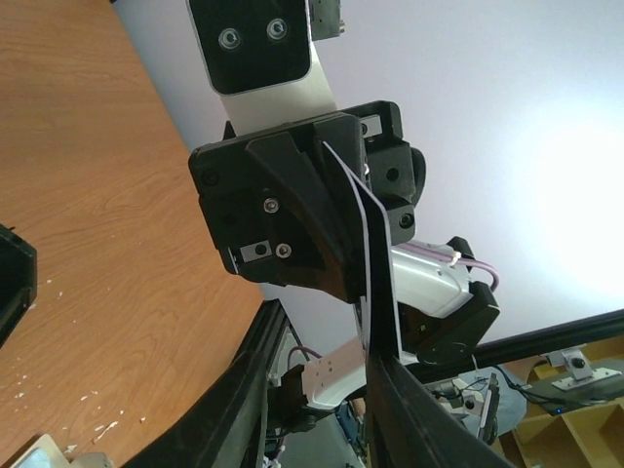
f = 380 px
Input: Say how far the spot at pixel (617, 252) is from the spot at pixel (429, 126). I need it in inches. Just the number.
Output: 18.5
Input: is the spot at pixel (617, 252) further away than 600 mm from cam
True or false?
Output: true
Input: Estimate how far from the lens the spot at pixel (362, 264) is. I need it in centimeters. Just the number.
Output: 10.3
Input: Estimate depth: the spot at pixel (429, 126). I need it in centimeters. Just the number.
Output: 74.8
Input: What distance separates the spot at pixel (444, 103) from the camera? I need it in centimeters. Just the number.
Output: 73.1
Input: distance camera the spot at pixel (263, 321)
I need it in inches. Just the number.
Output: 32.3
